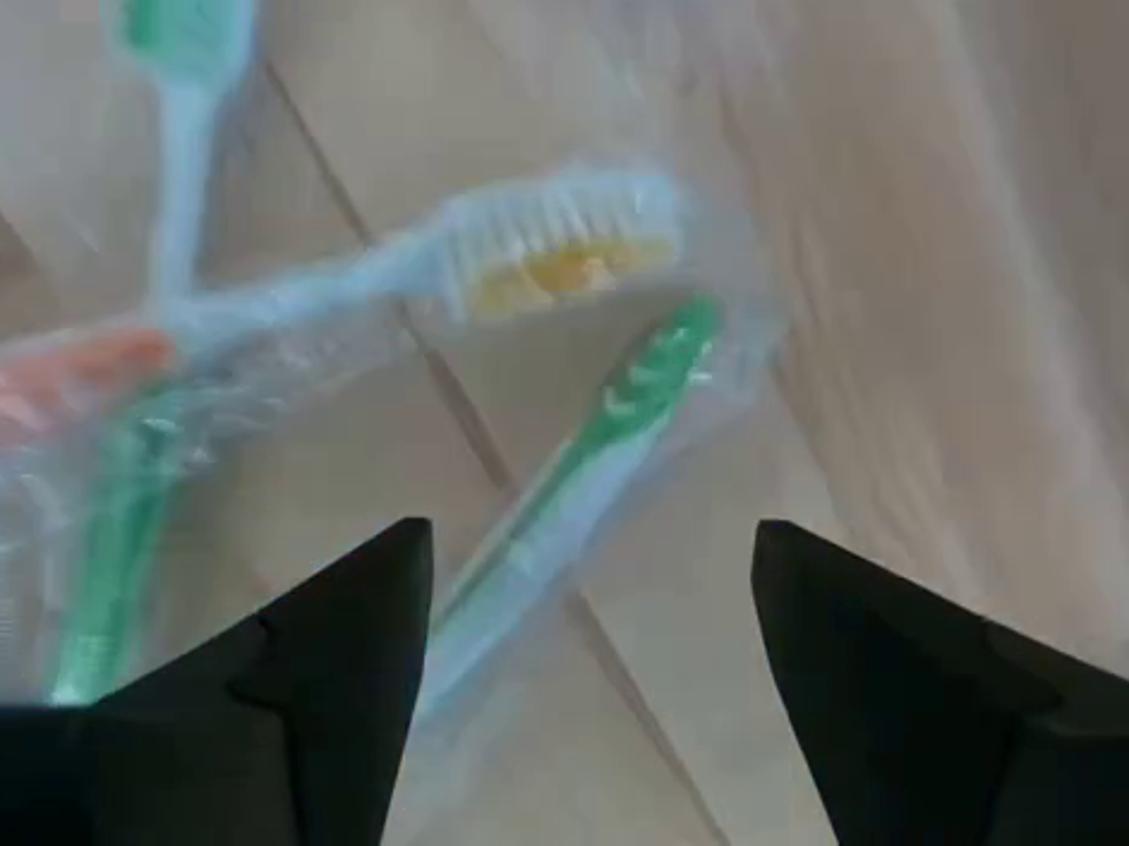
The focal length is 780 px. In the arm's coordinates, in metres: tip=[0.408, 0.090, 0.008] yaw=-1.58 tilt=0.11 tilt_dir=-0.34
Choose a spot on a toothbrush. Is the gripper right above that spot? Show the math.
Toothbrush: at (533, 545)
Going straight down, the gripper lands at: (579, 503)
Gap right in the picture ~ -0.007 m
Gap up in the picture ~ -0.007 m
Picture right, in the arm's axes = (cos(yaw), sin(yaw)) = (cos(-1.58), sin(-1.58)) = (-0.009, -1.000)
Picture up, in the arm's axes = (-sin(yaw), cos(yaw)) = (1.000, -0.009)
Move = gap right * picture right + gap up * picture up = -0.007 * (-0.009, -1.000) + (-0.007) * (1.000, -0.009) = (-0.007, 0.007) m
Goal = tip + move = (0.408, 0.090) + (-0.007, 0.007) = (0.401, 0.097) m
Distance to move = sqrt((-0.007)**2 + 0.007**2) = 0.010 m
Lined up (within 0.02 m)? 0.010 < 0.02, so yes
